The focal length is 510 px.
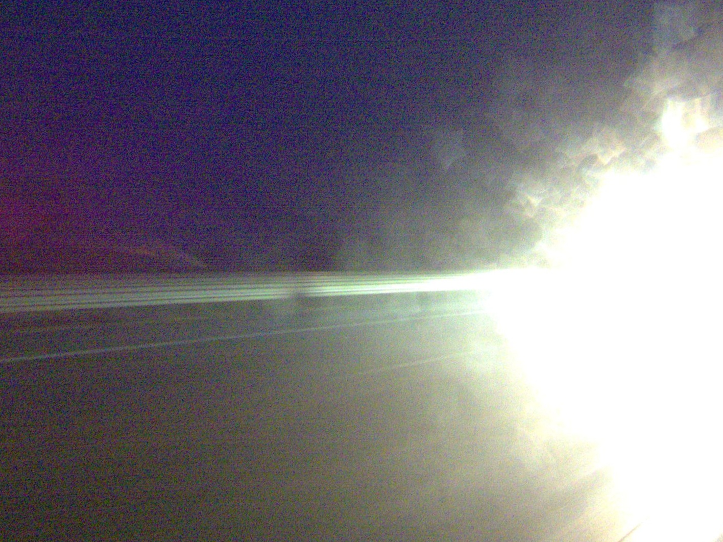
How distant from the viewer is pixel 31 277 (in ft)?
33.6

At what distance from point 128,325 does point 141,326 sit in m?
0.29

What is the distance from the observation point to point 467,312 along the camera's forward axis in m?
14.6

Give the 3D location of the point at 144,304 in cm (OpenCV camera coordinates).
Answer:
(-513, 76, 1183)

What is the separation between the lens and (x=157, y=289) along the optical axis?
471 inches

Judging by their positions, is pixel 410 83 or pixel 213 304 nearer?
pixel 410 83

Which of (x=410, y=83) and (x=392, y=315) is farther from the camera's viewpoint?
(x=392, y=315)

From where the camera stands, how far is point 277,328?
10.6 metres

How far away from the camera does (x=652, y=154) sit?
7.86 feet

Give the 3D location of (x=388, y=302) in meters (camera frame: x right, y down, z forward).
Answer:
(0.91, 1.02, 17.18)

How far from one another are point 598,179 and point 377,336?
23.9 feet

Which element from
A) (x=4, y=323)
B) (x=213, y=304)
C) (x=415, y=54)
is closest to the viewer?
(x=415, y=54)

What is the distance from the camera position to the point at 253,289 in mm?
13732

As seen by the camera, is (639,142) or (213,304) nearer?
(639,142)

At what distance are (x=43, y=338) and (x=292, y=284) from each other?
6319 mm

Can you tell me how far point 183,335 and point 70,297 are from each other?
3.21 meters

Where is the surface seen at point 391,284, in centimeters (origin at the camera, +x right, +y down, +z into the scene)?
(101, 43, 1733)

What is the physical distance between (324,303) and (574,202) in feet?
43.6

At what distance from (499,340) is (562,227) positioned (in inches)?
272

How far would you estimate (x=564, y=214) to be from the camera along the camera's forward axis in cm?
263

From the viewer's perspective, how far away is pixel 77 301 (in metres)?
10.9

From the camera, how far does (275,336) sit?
961 cm

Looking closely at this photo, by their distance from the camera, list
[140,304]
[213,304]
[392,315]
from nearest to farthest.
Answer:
[140,304] < [392,315] < [213,304]
